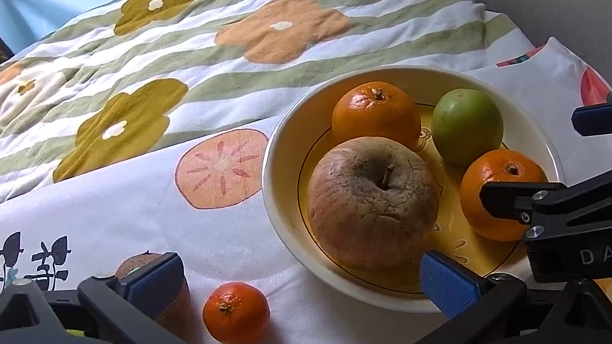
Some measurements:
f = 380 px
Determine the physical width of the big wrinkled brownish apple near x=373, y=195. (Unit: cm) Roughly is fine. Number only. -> 7
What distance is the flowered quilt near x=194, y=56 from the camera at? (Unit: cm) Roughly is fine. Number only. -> 74
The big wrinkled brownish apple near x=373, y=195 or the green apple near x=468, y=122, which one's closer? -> big wrinkled brownish apple
